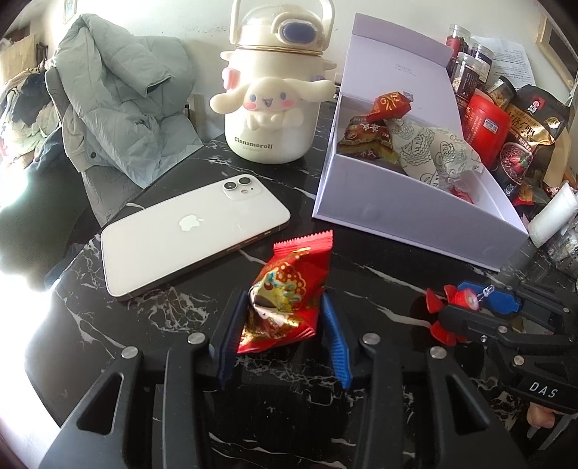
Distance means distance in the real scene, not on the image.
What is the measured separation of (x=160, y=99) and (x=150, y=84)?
11.7cm

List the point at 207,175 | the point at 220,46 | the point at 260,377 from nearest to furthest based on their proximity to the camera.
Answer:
1. the point at 260,377
2. the point at 207,175
3. the point at 220,46

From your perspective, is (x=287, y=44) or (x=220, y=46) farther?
(x=220, y=46)

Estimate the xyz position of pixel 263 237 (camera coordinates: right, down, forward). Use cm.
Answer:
(-1.8, 0.2, 16.5)

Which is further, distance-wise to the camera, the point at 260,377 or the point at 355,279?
the point at 355,279

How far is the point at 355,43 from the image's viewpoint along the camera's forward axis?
1.057 ft

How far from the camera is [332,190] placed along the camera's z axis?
6.53 inches

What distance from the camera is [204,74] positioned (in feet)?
2.08

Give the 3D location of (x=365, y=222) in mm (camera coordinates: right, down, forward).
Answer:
(63, -10, 180)

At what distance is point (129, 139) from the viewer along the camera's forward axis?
17.94 inches

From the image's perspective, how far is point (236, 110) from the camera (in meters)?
0.17

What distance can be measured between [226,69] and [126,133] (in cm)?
47.6

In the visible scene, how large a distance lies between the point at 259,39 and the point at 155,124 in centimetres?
63.0

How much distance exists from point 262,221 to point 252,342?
0.293ft

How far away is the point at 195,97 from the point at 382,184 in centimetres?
85.7

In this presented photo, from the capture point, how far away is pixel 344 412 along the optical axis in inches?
3.69

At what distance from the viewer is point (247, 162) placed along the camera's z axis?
0.23m

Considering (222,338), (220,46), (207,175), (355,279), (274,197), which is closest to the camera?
(222,338)

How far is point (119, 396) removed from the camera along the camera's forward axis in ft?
0.14

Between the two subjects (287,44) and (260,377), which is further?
(287,44)

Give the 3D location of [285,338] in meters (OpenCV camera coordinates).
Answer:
(-0.001, 0.050, 0.103)

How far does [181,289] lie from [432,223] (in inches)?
7.61

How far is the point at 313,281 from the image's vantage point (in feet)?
0.38
